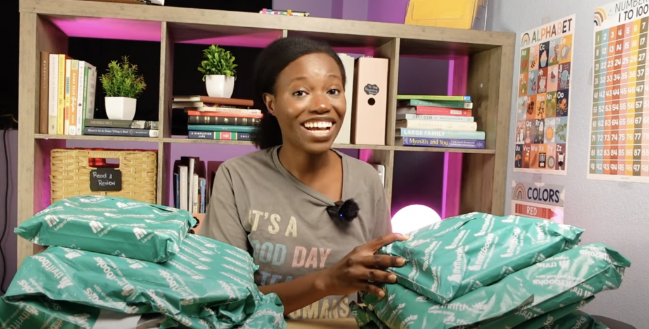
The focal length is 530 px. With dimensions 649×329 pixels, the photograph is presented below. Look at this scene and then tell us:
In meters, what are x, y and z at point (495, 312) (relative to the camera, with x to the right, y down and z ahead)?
(0.20, 0.17, 0.62)

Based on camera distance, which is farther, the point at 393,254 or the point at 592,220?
the point at 592,220

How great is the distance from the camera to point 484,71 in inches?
90.0

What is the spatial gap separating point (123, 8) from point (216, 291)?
1610 mm

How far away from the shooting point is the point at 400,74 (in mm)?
2773

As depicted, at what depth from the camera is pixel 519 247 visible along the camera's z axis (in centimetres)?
66

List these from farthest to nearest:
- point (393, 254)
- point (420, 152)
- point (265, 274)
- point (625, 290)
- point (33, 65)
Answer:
point (420, 152) → point (33, 65) → point (625, 290) → point (265, 274) → point (393, 254)

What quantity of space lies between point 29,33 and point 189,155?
136 cm

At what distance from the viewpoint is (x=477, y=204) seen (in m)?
2.31

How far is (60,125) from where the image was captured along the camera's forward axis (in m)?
1.98

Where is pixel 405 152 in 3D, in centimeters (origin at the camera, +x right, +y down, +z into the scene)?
(40, -6, 263)

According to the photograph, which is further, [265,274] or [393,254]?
[265,274]

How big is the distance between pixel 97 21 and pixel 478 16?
1566 mm

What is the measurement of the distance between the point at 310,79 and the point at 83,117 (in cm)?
117

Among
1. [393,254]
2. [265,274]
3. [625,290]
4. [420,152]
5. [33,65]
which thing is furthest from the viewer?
[420,152]

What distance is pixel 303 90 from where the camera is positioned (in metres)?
1.22

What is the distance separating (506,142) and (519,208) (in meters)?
0.28

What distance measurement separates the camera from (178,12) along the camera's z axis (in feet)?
6.48

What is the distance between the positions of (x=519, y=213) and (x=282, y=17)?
3.92ft

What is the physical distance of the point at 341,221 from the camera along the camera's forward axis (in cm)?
126

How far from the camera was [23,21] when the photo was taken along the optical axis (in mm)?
1896

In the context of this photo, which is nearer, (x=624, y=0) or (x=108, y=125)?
(x=624, y=0)

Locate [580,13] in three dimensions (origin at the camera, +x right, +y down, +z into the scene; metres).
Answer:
(0.83, -0.49, 1.71)
